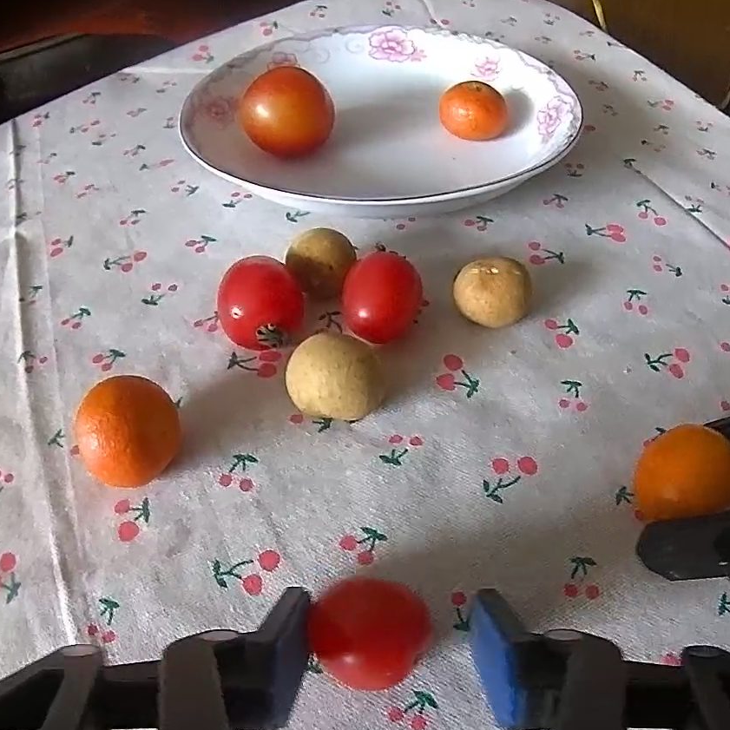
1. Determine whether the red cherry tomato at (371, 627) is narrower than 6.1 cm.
yes
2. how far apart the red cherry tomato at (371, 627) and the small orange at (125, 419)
8.9 cm
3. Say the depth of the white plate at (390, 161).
27.1 cm
